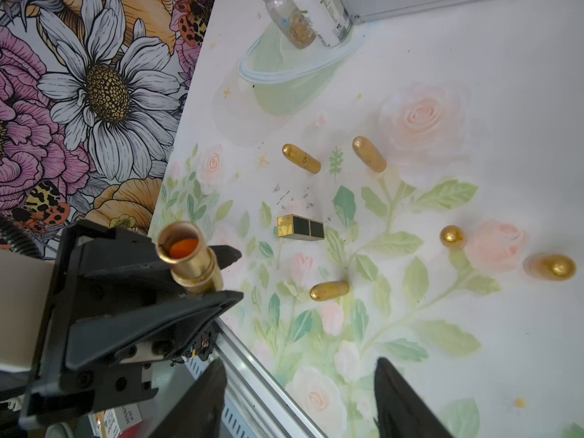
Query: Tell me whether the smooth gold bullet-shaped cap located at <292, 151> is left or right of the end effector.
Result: left
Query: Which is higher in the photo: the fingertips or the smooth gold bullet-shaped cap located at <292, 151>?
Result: the smooth gold bullet-shaped cap located at <292, 151>
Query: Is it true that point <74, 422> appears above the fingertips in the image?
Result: no
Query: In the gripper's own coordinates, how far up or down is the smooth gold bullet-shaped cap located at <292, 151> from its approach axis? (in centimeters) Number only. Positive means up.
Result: +3.2
